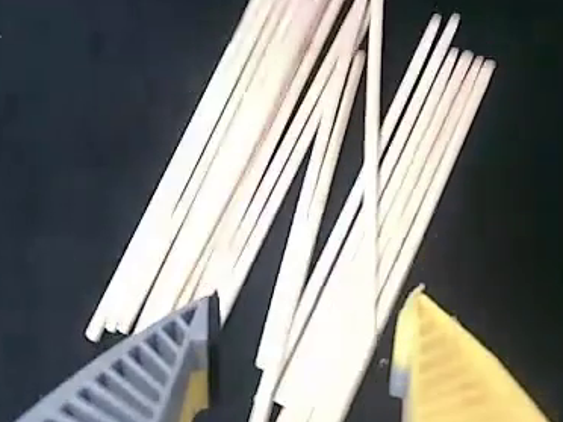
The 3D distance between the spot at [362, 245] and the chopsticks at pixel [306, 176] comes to 0.039 metres.
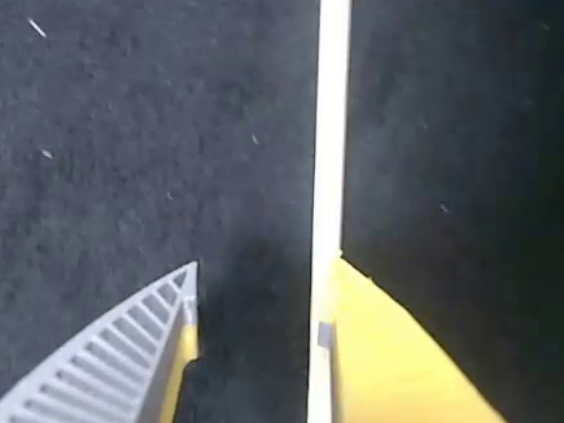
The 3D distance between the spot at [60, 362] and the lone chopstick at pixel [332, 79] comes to 0.078 metres.
